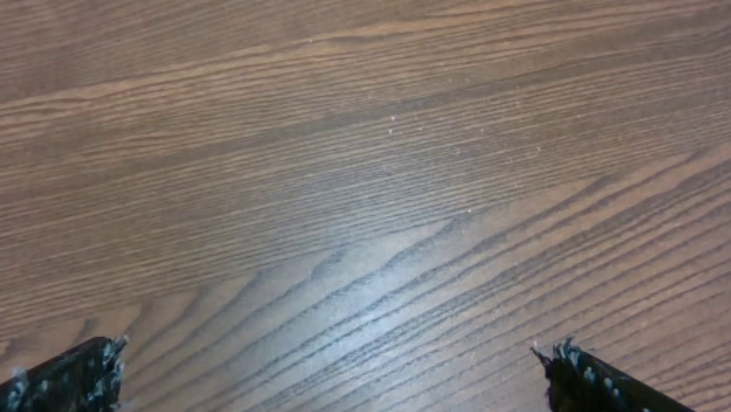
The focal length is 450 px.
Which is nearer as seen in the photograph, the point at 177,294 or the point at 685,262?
the point at 177,294

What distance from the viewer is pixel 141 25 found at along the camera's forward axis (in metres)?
0.317

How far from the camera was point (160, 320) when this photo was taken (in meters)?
0.235

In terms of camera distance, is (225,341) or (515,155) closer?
(225,341)

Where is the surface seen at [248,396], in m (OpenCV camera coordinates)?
(-0.060, 0.098, 0.224)

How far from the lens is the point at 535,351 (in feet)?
0.809

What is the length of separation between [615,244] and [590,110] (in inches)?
3.89

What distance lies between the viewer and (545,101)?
0.317 m

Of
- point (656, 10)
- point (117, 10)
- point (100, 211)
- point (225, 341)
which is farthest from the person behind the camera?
point (656, 10)

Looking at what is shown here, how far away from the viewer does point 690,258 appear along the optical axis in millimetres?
277

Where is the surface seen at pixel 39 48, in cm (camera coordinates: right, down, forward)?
(-23.3, -11.2, 30.2)

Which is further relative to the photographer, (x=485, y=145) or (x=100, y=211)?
(x=485, y=145)

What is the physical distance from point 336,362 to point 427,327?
0.054 meters

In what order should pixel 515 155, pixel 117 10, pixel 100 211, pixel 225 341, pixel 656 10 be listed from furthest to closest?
1. pixel 656 10
2. pixel 117 10
3. pixel 515 155
4. pixel 100 211
5. pixel 225 341

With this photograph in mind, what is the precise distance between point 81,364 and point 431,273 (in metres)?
0.201

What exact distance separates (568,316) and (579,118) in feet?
0.458

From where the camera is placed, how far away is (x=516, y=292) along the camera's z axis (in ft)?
0.850

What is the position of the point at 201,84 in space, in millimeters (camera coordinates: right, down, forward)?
(-113, -84, 300)

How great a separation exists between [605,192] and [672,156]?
60 mm

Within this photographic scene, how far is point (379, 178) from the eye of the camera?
11.08 inches

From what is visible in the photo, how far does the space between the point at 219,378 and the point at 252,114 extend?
0.541ft

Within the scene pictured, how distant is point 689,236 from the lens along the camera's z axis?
0.283 metres

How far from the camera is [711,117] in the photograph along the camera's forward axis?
32.3 centimetres
